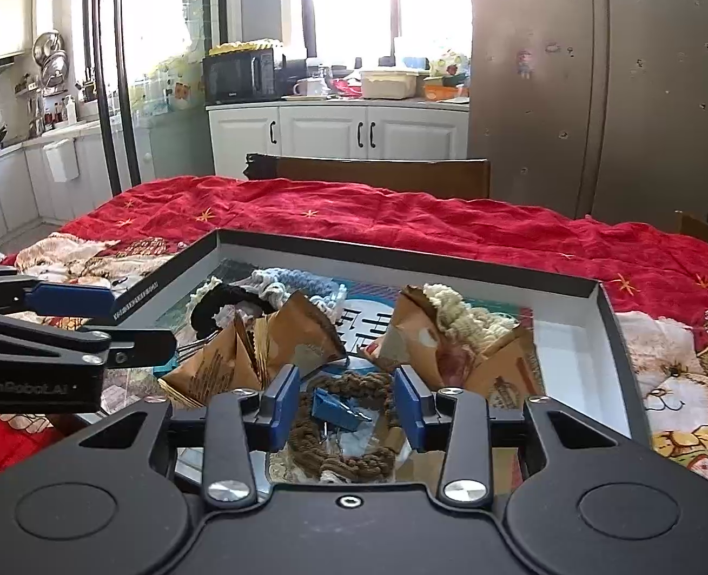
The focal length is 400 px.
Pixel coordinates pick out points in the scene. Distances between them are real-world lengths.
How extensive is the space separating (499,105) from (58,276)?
121.3cm

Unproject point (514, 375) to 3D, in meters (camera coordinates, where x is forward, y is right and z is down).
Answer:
(0.181, 0.077, 0.043)

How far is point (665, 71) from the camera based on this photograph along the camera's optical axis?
82.1 centimetres

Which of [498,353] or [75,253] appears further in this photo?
[75,253]

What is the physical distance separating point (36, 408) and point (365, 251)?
0.244 meters

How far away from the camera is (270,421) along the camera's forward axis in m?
0.089

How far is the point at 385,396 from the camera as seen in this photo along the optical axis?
7.70 inches

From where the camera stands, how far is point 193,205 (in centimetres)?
50.6

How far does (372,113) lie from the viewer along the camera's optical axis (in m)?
1.615

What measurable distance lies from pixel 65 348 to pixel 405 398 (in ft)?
0.401

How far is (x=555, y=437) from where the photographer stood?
0.068 metres

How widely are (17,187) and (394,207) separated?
3.638 meters

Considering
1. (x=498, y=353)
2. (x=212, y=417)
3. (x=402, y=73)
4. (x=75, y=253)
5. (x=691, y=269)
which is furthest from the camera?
(x=402, y=73)

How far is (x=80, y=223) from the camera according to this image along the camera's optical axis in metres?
0.474

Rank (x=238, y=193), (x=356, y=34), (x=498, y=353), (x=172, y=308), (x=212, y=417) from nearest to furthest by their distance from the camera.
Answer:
(x=212, y=417)
(x=498, y=353)
(x=172, y=308)
(x=238, y=193)
(x=356, y=34)

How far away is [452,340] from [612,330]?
10.6cm

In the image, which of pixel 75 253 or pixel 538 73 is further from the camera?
pixel 538 73

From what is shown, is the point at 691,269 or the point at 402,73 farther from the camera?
the point at 402,73

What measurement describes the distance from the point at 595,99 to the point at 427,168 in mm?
768

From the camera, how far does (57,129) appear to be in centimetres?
248.8

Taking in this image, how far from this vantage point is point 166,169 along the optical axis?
6.325 ft

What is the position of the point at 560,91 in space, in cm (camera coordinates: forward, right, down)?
(100.5, 63.2, -59.1)

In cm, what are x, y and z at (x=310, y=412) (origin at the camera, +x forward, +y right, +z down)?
(19.1, -2.1, 6.2)
